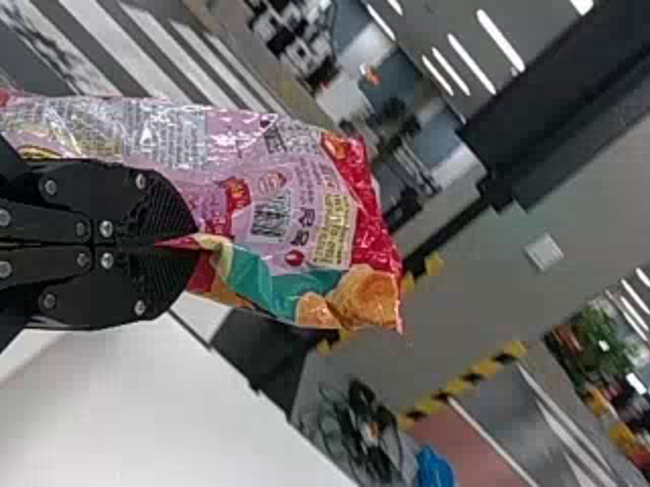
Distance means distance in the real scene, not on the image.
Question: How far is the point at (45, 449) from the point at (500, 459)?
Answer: ~3.61 metres

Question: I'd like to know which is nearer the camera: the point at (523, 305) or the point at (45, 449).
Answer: The point at (45, 449)

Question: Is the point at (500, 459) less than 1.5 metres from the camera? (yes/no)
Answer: No

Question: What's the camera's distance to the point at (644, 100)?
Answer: ~1.18 metres

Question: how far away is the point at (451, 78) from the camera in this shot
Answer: ~10.52 metres

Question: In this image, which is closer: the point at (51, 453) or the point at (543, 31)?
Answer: The point at (51, 453)

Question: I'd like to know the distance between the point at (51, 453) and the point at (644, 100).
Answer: ~1.48 metres

